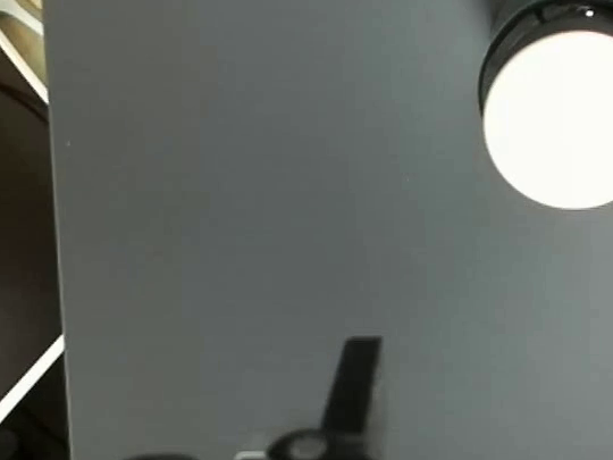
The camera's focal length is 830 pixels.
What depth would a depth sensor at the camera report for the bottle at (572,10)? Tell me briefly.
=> 23.9 cm or so.
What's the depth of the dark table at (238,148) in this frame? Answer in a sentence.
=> That's 41.4 cm.
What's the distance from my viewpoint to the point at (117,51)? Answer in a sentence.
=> It's about 40.9 cm away.
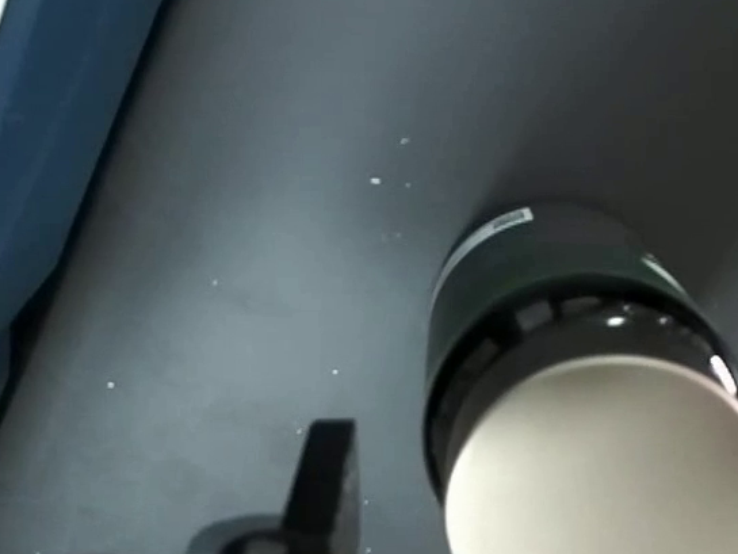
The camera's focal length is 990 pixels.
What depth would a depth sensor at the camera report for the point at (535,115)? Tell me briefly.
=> 25.8 cm or so.
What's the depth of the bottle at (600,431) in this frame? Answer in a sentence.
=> That's 15.2 cm.
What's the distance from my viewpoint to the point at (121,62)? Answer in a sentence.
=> It's about 24.3 cm away.
